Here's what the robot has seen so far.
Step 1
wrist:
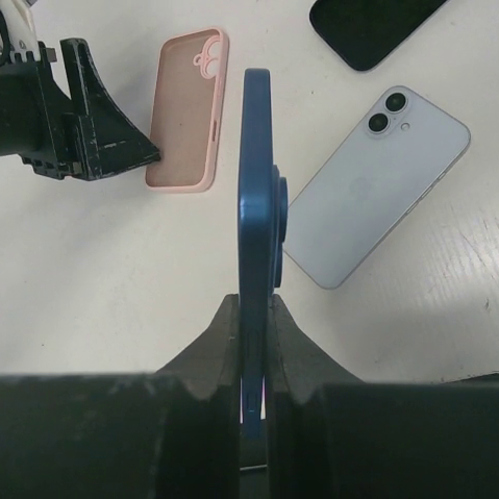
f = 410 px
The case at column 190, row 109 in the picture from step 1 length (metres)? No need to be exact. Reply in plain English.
Maybe 0.16 m.
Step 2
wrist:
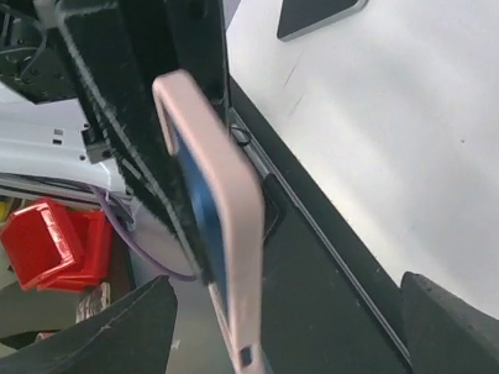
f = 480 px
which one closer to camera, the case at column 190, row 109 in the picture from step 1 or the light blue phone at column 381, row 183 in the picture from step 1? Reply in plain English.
The light blue phone is nearer.
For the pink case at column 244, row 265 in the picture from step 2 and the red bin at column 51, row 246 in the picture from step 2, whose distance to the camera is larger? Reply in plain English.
The red bin is further away.
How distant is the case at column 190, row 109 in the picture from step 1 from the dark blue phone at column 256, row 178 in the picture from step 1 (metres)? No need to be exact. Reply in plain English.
That's roughly 0.32 m.
